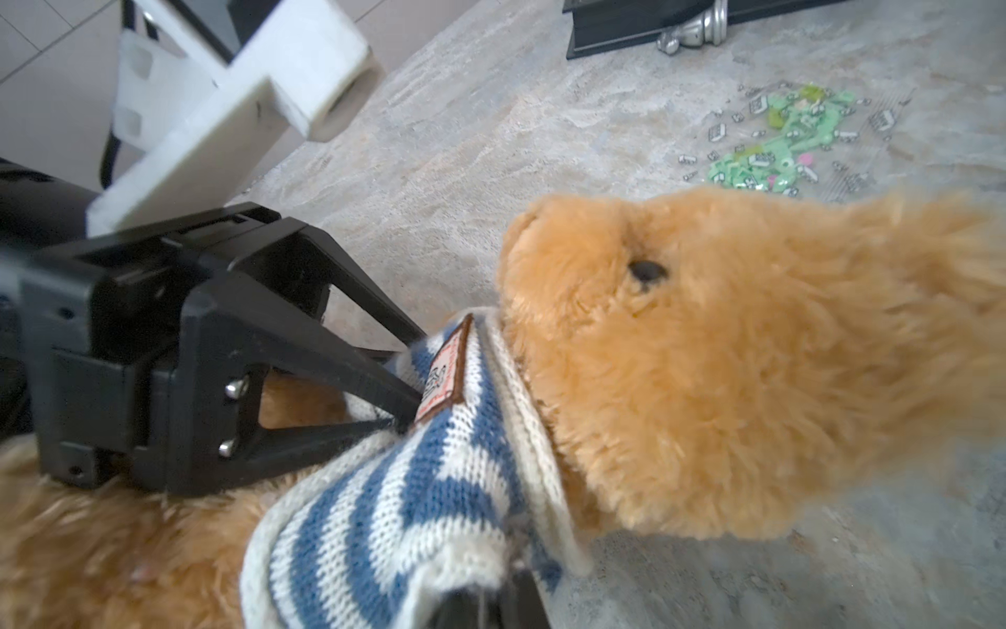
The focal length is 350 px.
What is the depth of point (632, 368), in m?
0.089
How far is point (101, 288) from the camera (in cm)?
7.9
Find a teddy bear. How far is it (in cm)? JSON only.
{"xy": [728, 352], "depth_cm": 8.2}
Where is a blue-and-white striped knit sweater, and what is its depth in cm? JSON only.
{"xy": [414, 520], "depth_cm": 7.9}
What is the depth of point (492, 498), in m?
0.079
